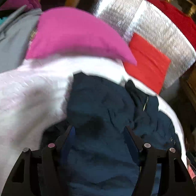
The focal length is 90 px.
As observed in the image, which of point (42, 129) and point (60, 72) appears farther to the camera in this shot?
point (60, 72)

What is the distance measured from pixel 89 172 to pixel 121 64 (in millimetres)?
492

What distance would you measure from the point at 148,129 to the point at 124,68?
18.43 inches

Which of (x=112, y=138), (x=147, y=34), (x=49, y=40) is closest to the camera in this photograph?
(x=112, y=138)

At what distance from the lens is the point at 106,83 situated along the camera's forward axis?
1.096 ft

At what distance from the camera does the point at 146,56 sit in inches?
24.08

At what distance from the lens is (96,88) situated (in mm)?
237

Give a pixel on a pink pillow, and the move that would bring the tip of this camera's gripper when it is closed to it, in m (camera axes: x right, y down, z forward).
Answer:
[71, 33], offset (-0.083, -0.247, 0.103)

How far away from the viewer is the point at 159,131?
237 mm

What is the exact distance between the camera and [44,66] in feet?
1.01

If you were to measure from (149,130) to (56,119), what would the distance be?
24.2 cm

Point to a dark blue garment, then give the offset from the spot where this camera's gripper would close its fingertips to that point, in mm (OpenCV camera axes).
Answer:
(98, 105), offset (1, -24, 81)

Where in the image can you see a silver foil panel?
(159,30)

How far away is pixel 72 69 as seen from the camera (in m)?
0.34

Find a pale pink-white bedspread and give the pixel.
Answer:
(15, 98)

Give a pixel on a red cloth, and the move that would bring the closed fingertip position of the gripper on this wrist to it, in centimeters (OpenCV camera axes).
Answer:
[147, 63], offset (37.8, -31.5, 48.3)

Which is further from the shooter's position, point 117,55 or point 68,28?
point 117,55

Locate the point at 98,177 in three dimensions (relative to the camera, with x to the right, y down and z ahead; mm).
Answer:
(1, 163, 138)

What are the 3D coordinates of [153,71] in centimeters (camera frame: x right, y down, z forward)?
(44.4, -21.9, 62.4)

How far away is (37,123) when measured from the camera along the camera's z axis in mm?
172

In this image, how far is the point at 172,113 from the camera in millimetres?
593

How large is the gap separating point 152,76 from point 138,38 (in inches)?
13.38
